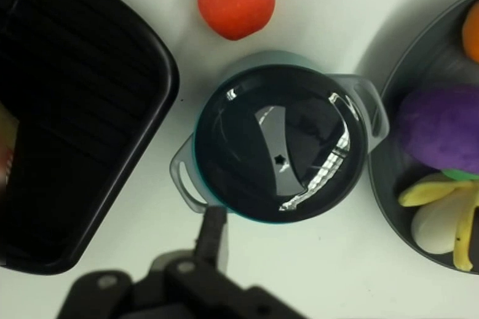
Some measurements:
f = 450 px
(1) If the black tray at column 159, row 101 were picked up and set down at the strawberry at column 236, row 0, which way would it have moved across the image: left or right?
Solution: right
(2) Is the lid too wide to go between the gripper's fingers at their full opening of 200 millimetres? Write 1 for yes and 0 for no.
Solution: 0
(3) Direction check: does moving the black tray at column 159, row 101 to the lid mean going left or right in the image?
Solution: right
(4) In the frame, which way do you look from the strawberry at column 236, row 0 to find the lid: down or up?
Solution: down
(5) The strawberry at column 236, row 0 won't move. To reach it, does the black tray at column 159, row 101 go up or down in the image?
Solution: up
